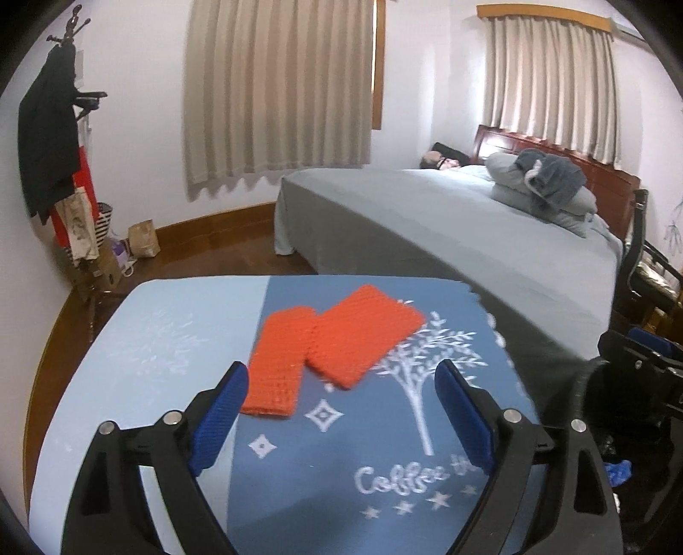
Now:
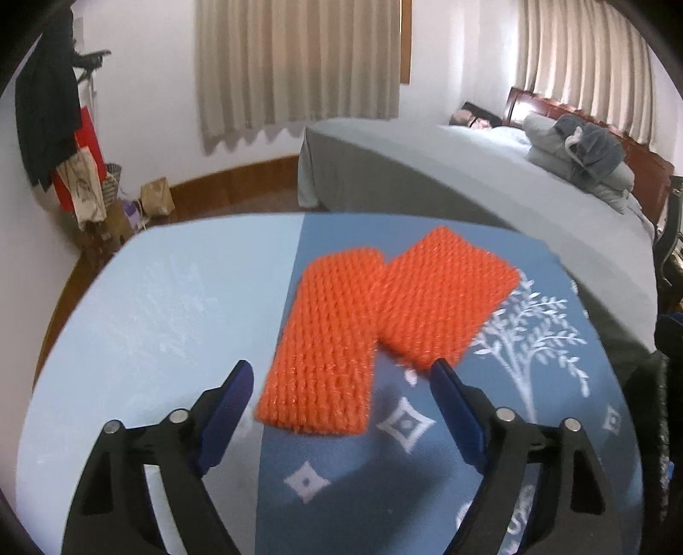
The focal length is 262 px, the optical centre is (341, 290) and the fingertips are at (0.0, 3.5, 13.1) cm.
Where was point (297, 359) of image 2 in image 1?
[257, 375]
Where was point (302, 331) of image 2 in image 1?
[260, 359]
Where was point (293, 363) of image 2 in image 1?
[255, 377]
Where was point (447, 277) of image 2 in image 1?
[362, 322]
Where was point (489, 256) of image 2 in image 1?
[401, 305]
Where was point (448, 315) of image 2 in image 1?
[357, 349]
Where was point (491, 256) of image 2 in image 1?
[403, 305]
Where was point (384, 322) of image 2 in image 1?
[312, 353]
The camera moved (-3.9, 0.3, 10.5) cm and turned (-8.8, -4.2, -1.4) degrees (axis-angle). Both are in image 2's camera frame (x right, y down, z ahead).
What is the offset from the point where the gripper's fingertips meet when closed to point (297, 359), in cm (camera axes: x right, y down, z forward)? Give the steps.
Match in image 1: (257, 375)
Lens distortion: too large to triangulate
Estimated depth ≈ 14.1 cm
Right of the camera = (x - centre x) · depth / focal length = (297 - 341) · 14.1 / 262 = -2.4 cm
Down from the camera = (y - centre y) · depth / focal length = (359 - 290) · 14.1 / 262 = 3.7 cm
Offset = (right, down, depth) - fingertips = (-2.4, 3.7, 14.1) - (0.0, 3.5, 13.1) = (-2.4, 0.2, 1.0) cm
Would closing now pinch that exact spot? maybe
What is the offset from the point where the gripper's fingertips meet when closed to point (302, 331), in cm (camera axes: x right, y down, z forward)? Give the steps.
Match in image 1: (260, 359)
Lens distortion: too large to triangulate
Estimated depth ≈ 15.6 cm
Right of the camera = (x - centre x) · depth / focal length = (302 - 341) · 15.6 / 262 = -2.3 cm
Down from the camera = (y - centre y) · depth / focal length = (331 - 290) · 15.6 / 262 = 2.4 cm
Offset = (right, down, depth) - fingertips = (-2.3, 2.4, 15.6) - (0.0, 3.5, 13.1) = (-2.3, -1.1, 2.5) cm
Would closing now pinch that exact spot? no
